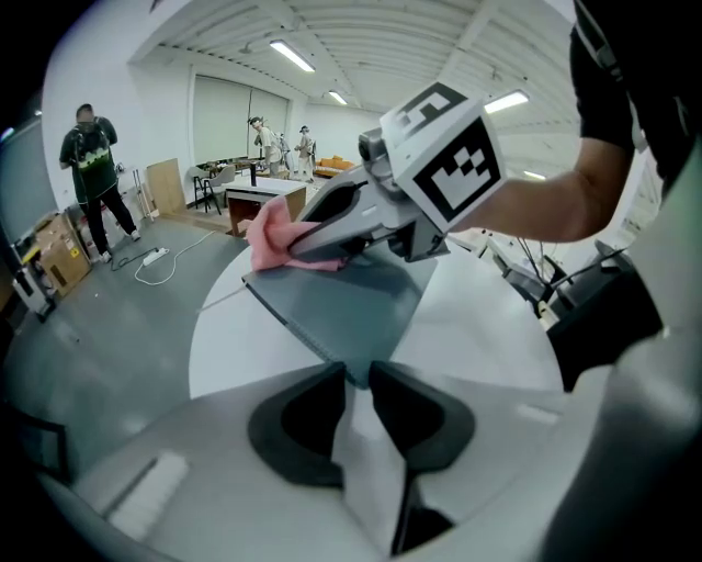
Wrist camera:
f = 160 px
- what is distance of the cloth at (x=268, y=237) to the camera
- ~14.1 centimeters.
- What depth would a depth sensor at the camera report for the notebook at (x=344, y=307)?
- ~15.1 centimeters.
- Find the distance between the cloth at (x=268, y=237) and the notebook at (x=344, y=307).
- ~9.7 centimeters.
